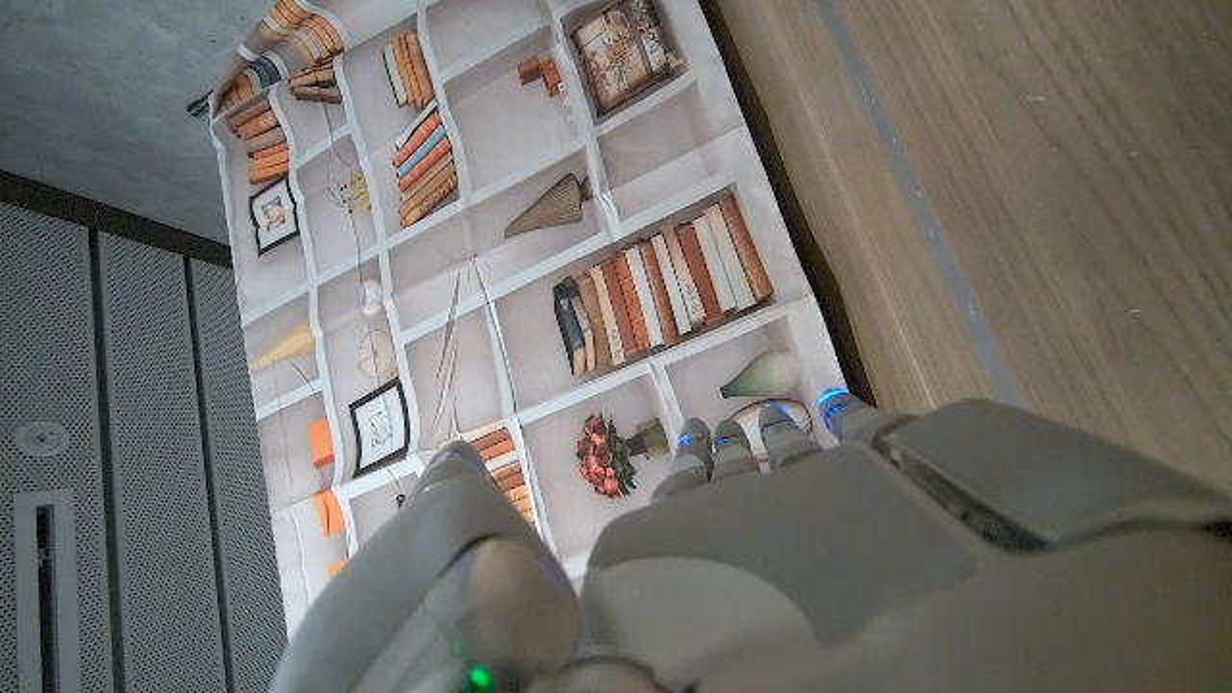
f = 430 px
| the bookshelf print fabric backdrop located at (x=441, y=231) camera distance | 633 millimetres. |
